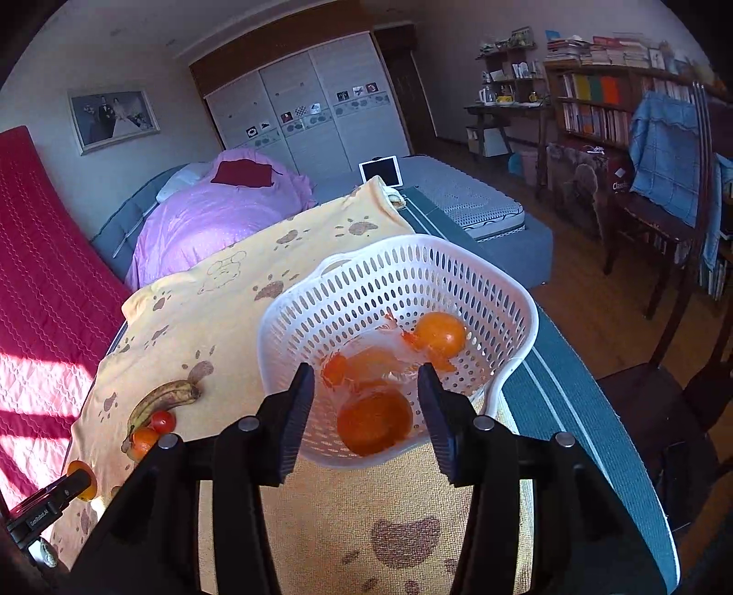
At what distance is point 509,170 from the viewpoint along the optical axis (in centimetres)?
243.2

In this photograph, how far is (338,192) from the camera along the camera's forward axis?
1.963 m

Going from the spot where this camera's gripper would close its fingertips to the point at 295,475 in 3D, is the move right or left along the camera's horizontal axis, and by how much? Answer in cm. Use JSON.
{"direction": "left", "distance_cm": 5.1}

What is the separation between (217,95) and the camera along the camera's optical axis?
2655mm

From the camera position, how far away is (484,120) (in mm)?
2432

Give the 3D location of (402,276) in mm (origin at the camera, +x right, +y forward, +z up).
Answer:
(36, 256, 22)

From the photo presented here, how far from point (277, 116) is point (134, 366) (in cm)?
371.6

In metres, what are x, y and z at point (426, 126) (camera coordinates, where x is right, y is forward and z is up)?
(1.237, 4.632, 3.375)

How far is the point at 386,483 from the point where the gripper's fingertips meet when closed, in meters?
0.089

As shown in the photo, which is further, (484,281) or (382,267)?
(382,267)

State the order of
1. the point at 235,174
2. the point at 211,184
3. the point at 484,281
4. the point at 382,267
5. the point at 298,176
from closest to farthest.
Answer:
1. the point at 484,281
2. the point at 382,267
3. the point at 211,184
4. the point at 235,174
5. the point at 298,176

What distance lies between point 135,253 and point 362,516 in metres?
1.655

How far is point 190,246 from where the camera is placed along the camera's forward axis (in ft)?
3.266

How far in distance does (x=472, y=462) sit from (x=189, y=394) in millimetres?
279

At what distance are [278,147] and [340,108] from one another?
37.94 inches

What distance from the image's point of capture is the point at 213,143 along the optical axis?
2857 millimetres

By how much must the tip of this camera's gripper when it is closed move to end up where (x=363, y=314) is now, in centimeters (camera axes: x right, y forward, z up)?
(-0.1, 12.9, 2.3)

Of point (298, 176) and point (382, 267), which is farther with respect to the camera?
point (298, 176)

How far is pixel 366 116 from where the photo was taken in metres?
3.099

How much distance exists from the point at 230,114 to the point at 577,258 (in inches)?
159.62

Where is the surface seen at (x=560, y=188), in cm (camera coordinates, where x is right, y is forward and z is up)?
(131.4, 143.0, 74.6)

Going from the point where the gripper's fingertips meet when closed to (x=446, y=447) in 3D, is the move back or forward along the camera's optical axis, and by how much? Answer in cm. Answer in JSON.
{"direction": "back", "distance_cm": 5.9}

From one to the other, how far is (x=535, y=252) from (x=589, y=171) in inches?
29.28

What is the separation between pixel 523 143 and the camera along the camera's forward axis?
2.273 metres

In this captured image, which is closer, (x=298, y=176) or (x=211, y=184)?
(x=211, y=184)

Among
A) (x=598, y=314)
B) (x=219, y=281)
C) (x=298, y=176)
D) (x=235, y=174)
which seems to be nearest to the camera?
(x=219, y=281)

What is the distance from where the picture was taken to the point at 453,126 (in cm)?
370.4
